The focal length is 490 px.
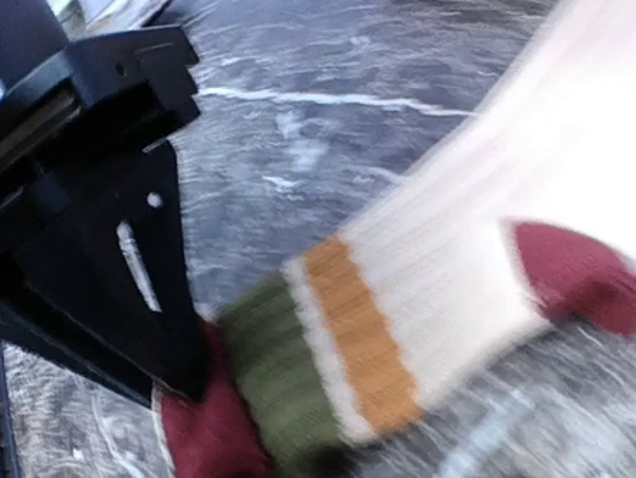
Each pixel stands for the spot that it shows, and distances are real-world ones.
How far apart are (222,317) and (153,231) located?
0.038m

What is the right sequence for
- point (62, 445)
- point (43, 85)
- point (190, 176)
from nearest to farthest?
point (43, 85), point (62, 445), point (190, 176)

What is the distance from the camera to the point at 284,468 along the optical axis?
0.120m

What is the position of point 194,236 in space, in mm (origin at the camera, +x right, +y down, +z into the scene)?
(-52, -1, 206)

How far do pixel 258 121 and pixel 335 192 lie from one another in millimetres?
73

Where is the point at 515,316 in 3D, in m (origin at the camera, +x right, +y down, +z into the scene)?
(0.046, 0.017, 0.108)

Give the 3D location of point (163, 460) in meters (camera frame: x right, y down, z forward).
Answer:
(-0.052, 0.075, 0.150)

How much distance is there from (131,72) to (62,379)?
0.170 m

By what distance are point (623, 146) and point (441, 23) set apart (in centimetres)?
10.8

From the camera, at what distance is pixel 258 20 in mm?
298

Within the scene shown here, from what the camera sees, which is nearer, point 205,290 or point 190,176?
point 205,290

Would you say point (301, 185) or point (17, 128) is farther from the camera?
point (301, 185)

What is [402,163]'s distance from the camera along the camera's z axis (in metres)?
0.170

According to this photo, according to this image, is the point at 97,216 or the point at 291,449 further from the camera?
the point at 291,449

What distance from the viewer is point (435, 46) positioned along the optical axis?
19.6cm

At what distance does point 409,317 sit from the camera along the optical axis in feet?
0.423

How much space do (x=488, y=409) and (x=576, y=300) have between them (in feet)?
0.113

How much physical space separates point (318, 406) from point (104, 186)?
0.252ft

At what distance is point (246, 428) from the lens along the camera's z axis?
0.126 meters

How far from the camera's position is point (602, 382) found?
0.331 ft

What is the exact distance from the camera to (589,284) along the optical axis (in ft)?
0.312

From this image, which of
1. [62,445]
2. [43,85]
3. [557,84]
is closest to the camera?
[43,85]

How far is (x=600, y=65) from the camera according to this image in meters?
0.145
